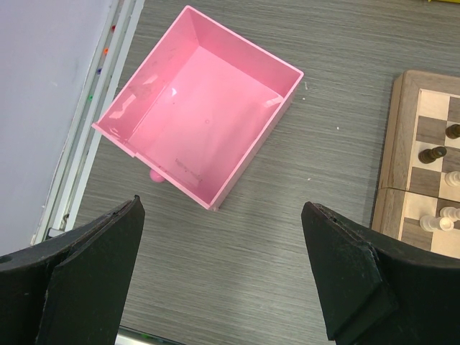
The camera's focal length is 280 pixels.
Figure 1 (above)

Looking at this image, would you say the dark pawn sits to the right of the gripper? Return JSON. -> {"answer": true}
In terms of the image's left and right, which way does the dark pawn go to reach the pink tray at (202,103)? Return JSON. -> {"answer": "left"}
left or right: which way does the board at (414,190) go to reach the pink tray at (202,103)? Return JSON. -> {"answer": "left"}
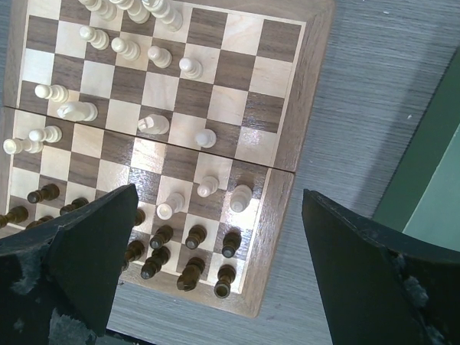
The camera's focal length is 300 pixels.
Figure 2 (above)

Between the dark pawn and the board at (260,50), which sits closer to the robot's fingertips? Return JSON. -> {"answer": "board"}
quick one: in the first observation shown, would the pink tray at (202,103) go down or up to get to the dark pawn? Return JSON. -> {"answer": "down"}
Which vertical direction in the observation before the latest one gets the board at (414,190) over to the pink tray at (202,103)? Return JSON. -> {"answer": "up"}
